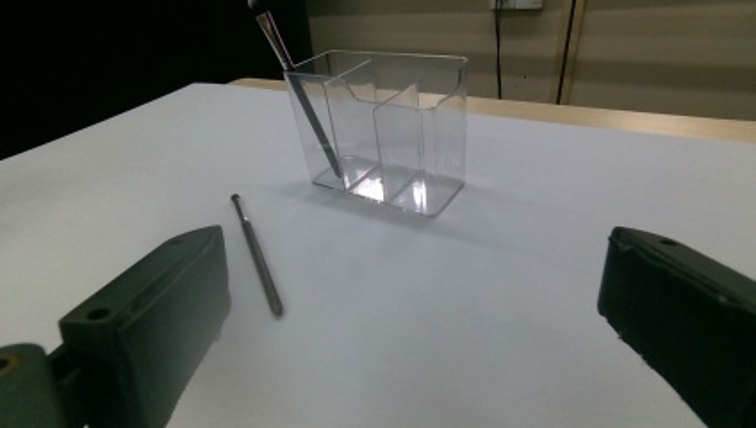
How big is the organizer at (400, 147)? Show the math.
Physical size: about 13.1 cm
Opposite edges: (298, 130), (464, 136)
Size in pixels = sqrt((464 - 298)^2 + (136 - 130)^2) = 166 px
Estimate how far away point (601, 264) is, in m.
0.231
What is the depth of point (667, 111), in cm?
127.0
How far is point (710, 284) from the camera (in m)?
0.064
